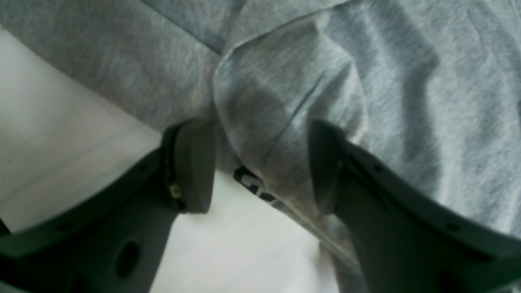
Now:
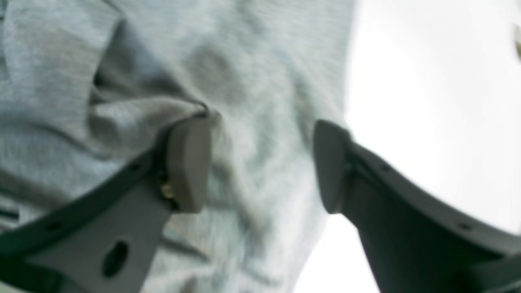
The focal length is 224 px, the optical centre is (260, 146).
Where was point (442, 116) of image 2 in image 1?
out of view
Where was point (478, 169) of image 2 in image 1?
out of view
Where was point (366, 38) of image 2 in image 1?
out of view
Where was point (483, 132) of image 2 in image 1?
out of view
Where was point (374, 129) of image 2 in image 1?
out of view
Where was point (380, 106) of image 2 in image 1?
out of view
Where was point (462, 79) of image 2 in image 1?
out of view
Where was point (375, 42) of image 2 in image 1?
out of view
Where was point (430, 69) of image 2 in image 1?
out of view
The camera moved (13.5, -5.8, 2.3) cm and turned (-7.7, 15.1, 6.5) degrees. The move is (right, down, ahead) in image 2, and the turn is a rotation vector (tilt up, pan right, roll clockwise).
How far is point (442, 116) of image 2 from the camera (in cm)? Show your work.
Match in image 1: out of view, so can't triangulate
Depth ≈ 24.8 cm
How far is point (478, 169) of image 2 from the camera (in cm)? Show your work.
Match in image 1: out of view, so can't triangulate
Depth ≈ 28.0 cm
